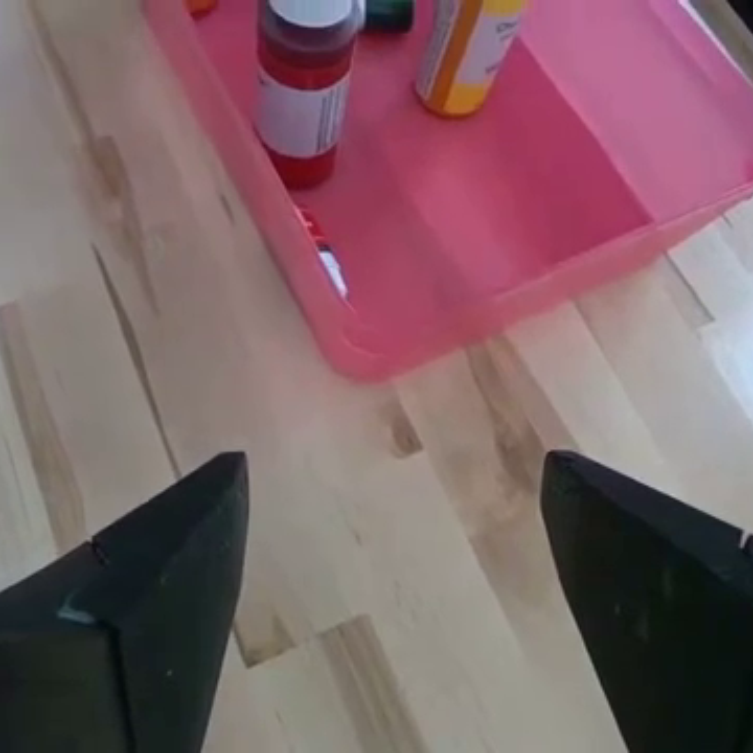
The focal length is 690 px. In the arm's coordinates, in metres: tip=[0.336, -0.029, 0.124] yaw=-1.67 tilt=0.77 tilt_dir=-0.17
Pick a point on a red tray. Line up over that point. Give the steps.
Red tray: at (599, 199)
Spot straight below the gripper: (349, 585)
Gap right in the picture ≈ 0.114 m
Gap up in the picture ≈ 0.169 m
Picture right, in the arm's axes = (cos(yaw), sin(yaw)) = (cos(-1.67), sin(-1.67)) = (-0.099, -0.995)
Picture up, in the arm's axes = (-sin(yaw), cos(yaw)) = (0.995, -0.099)
Move = gap right × picture right + gap up × picture up = 0.114 × (-0.099, -0.995) + 0.169 × (0.995, -0.099) = (0.157, -0.130) m
Target = tip + move = (0.336, -0.029) + (0.157, -0.130) = (0.493, -0.159) m
Distance to move = √(0.157² + (-0.130)²) = 0.204 m
Lined up already (within 0.02 m)? 0.204 ≥ 0.02, so no
